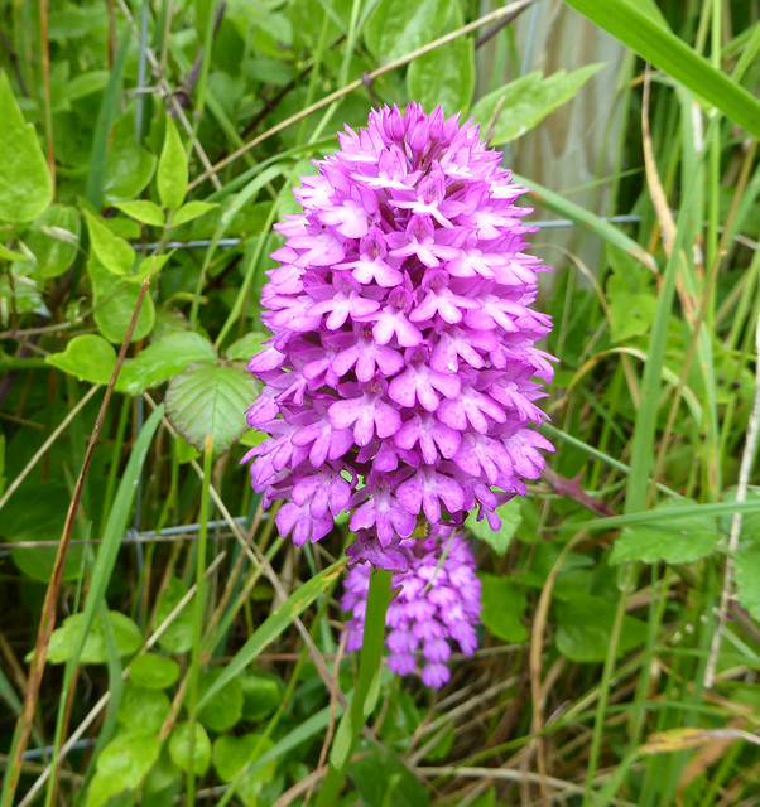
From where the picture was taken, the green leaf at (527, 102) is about 9.3 inches away.
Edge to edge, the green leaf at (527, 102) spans 0.4 inches.
